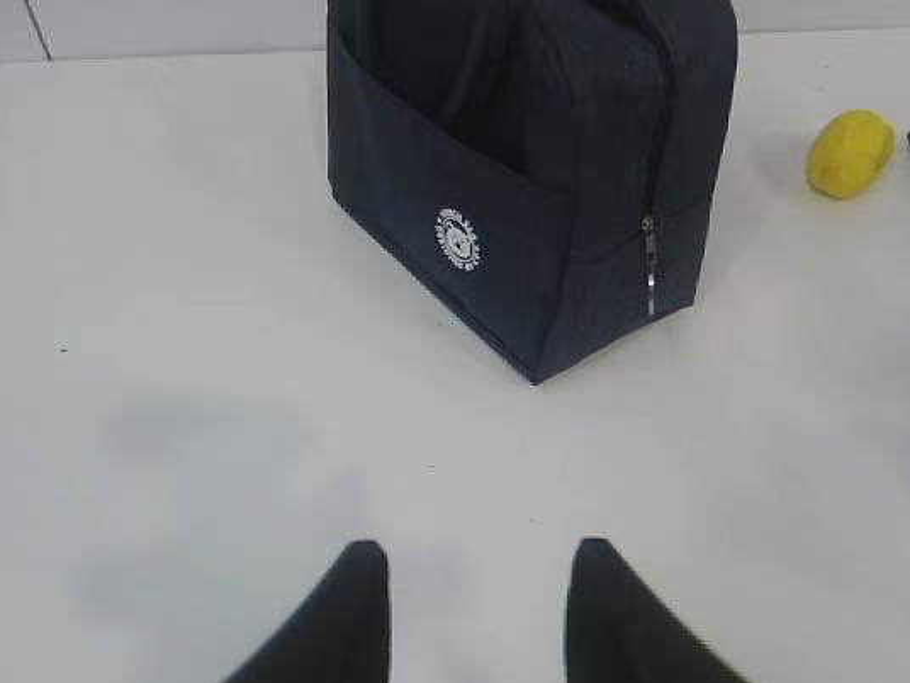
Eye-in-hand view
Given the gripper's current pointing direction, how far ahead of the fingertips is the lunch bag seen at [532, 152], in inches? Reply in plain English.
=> 10.4 in from the fingertips.
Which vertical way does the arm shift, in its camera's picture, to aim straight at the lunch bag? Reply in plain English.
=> Up in the wrist-cam view.
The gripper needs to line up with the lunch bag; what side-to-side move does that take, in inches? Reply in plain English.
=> About 1.0 in to the right.
